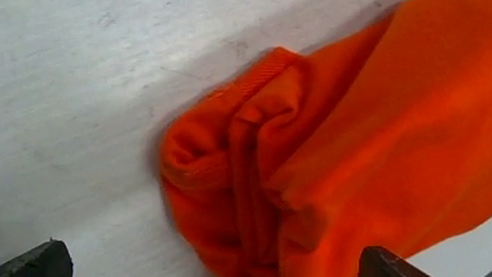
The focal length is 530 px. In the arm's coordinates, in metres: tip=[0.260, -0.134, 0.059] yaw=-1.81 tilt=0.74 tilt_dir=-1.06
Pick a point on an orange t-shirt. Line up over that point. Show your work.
Orange t-shirt: pixel (442, 139)
Spot straight below the gripper: (141, 201)
Error right in the picture ≈ 0.077 m
Error up in the picture ≈ 0.025 m
Picture right, in the arm's axes = (cos(yaw), sin(yaw)) = (cos(-1.81), sin(-1.81)) = (-0.237, -0.972)
Picture up, in the arm's axes = (-sin(yaw), cos(yaw)) = (0.972, -0.237)
Move = error right * picture right + error up * picture up = 0.077 * (-0.237, -0.972) + 0.025 * (0.972, -0.237) = (0.006, -0.081) m
New position = tip + move = (0.260, -0.134) + (0.006, -0.081) = (0.266, -0.215) m
Distance to move = sqrt(0.006^2 + (-0.081)^2) = 0.081 m
Lined up already (within 0.02 m)? 0.081 >= 0.02, so no
